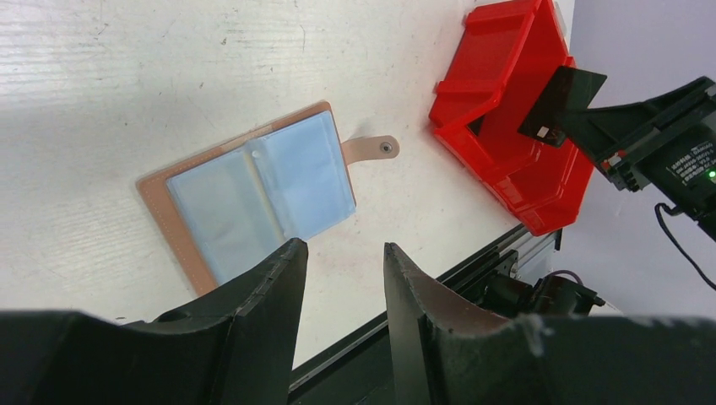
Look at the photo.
<question>From the camera's point of view, is point 95,146 more than 4.6 in away? (Y/N)</question>
<answer>Y</answer>
<question>What's the 3D distance point 421,23 to point 241,310? Reply in plain English.</question>
<answer>About 14.6 in.</answer>
<question>Looking at this photo, would you say point 241,249 is nearer to the camera than point 615,280? (Y/N)</question>
<answer>Y</answer>
<question>So how far away from us is point 264,231 in this picture? Reply in plain English.</question>
<answer>The depth is 11.2 in.</answer>
<question>What's the camera's distance to point 241,310? Reply in plain English.</question>
<answer>3.0 in, roughly.</answer>
<question>Distance from point 101,278 to point 95,146? Reply in plain English.</question>
<answer>Looks like 3.2 in.</answer>
